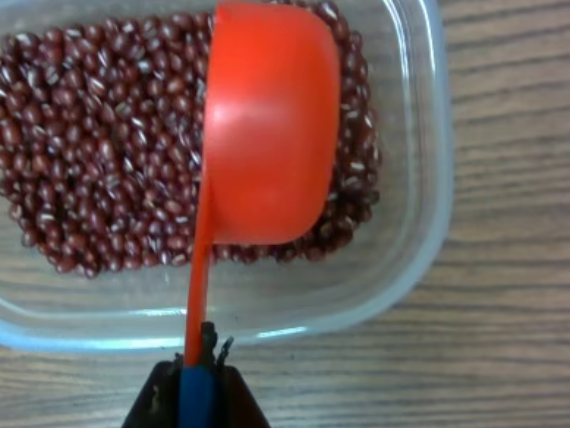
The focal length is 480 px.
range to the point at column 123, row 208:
17.1 centimeters
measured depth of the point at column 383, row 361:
21.8 centimeters
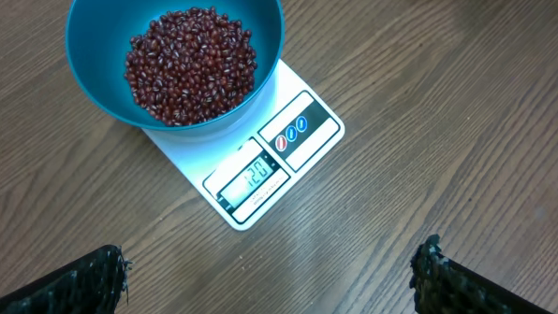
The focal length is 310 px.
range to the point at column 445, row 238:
31.0 centimeters
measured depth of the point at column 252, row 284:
29.1 centimeters
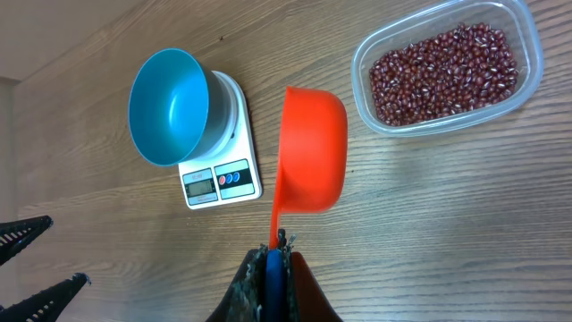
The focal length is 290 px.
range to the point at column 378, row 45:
31.5 centimeters
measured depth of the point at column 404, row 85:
31.7 centimeters
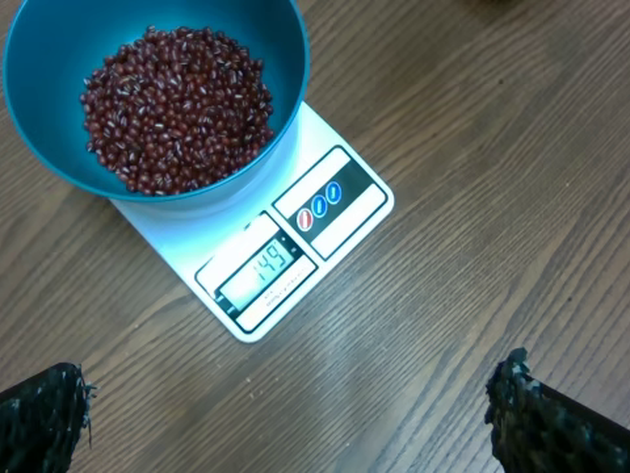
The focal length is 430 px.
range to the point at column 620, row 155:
35.5 centimeters
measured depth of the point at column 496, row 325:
31.7 centimeters
